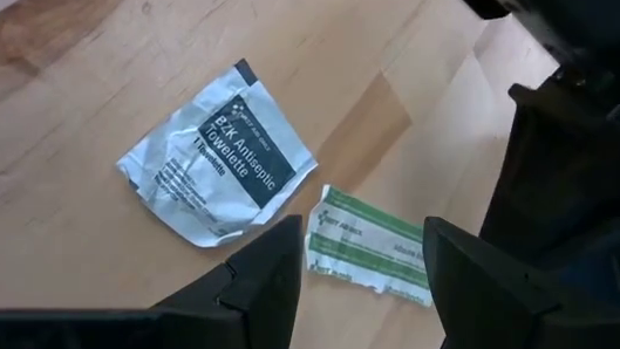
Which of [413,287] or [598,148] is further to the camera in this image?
[413,287]

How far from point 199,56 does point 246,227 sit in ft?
0.194

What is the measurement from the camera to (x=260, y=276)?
0.068 m

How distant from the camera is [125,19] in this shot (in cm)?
11.1

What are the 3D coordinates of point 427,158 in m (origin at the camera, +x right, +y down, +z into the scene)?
(0.061, -0.008, 0.195)

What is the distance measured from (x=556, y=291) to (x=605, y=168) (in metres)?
0.080

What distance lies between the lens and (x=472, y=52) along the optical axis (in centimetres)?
21.7

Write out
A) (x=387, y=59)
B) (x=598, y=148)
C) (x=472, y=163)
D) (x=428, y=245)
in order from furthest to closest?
(x=472, y=163) → (x=387, y=59) → (x=598, y=148) → (x=428, y=245)

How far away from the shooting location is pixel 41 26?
100mm

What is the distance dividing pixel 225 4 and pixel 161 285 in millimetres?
94

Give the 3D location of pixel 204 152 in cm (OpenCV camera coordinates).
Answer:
(-3.4, -0.7, 12.4)

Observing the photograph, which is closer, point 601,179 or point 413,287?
point 601,179

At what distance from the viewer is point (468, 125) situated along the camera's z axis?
21.6cm

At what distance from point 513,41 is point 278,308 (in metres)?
0.248

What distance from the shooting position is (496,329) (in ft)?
0.214

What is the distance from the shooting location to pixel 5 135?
9.7 cm

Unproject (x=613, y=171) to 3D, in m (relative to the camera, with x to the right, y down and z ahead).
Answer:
(0.097, -0.001, 0.116)

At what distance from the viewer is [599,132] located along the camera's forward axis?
0.111 m

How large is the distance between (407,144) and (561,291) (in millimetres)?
129

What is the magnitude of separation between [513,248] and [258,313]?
11.7cm

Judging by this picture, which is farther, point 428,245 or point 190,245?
point 190,245

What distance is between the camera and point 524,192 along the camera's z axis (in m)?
0.142

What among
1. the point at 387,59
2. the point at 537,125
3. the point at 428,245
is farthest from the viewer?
the point at 387,59
